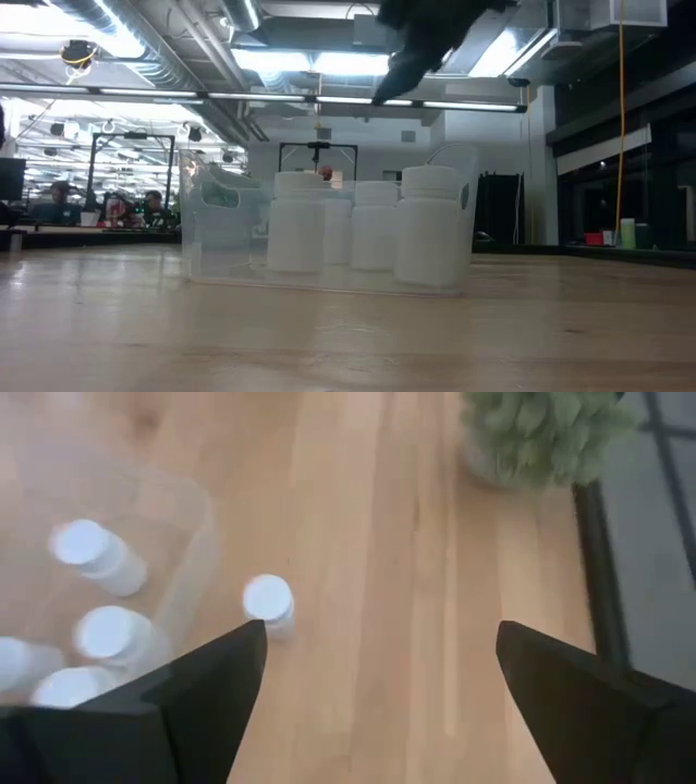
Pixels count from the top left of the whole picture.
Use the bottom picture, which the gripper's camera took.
Q: what correction lines the end effector up with the plant near (x=540, y=431)? horizontal and vertical
a: 15 cm to the right and 7 cm down
b: 15 cm to the right and 7 cm up
c: 15 cm to the left and 7 cm up
d: 15 cm to the left and 7 cm down
A: b
Q: Would the gripper still be short of the plant near (x=540, y=431) after advancing 30 cm in the direction it points?
a: Yes
b: No
A: b
Q: In order to align with the loose bottle near (x=268, y=598), should the arm translate left or right?
a: left
b: right
A: a
Q: How far does the hand need to go straight ahead to be even with the loose bottle near (x=268, y=598)?
a: 15 cm
b: 30 cm
A: a
